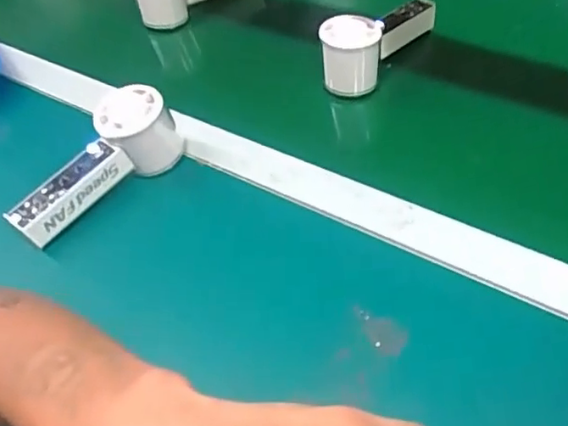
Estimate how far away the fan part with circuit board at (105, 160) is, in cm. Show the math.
Opposite edges: (3, 216), (169, 112)
Physical size: about 15.9 cm
Size in pixels = sqrt((169 - 3)^2 + (216 - 112)^2) = 196 px
Focal length: about 590 px
Distance = focal length * physical size / size in pixels = 590 * 15.9 / 196 = 47.9 cm
